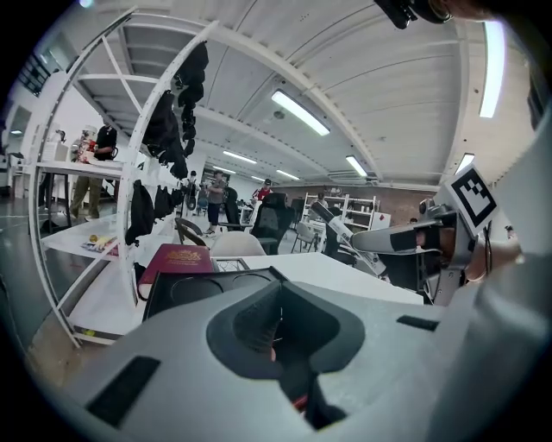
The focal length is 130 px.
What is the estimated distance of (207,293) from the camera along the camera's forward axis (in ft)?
0.582

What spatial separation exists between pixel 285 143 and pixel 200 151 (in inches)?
117.91

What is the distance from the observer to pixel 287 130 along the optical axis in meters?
2.755

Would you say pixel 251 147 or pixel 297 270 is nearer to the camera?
pixel 297 270

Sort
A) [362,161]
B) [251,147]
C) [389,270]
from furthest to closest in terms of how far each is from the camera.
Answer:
[251,147], [362,161], [389,270]

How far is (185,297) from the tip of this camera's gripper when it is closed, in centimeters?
16.4

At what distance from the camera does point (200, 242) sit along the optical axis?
1.160 meters

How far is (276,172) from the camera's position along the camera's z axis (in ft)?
15.880

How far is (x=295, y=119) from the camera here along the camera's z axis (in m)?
2.282

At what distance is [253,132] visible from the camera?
2.866 meters

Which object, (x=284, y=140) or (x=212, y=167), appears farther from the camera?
(x=212, y=167)

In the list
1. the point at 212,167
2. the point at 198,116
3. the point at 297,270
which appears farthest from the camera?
the point at 212,167

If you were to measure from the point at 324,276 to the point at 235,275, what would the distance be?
0.372 m

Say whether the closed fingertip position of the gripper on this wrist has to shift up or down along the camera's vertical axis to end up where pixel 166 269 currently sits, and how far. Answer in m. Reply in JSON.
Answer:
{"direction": "down", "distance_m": 0.061}

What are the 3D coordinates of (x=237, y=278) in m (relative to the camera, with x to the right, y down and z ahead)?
(-0.082, 0.121, 0.241)

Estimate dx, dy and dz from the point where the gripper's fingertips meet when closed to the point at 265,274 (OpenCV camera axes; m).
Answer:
(-0.038, 0.074, 0.172)

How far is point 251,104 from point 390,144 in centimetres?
300.6

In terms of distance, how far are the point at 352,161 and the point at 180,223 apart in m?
3.528

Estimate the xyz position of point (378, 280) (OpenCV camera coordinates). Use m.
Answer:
(0.454, 0.286, 0.474)

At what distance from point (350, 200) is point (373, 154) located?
5.753 feet

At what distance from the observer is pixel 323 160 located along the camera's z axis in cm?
389.3

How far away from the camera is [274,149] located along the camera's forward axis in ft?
12.284

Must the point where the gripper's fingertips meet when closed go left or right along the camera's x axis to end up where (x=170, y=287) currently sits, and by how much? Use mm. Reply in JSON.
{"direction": "left", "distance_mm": 176}

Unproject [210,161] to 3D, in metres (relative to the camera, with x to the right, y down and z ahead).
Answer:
(-2.482, -2.055, 4.205)

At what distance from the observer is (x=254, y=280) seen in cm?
24.7

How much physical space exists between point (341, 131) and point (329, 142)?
1.843 feet

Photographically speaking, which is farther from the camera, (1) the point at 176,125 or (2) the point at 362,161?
(2) the point at 362,161
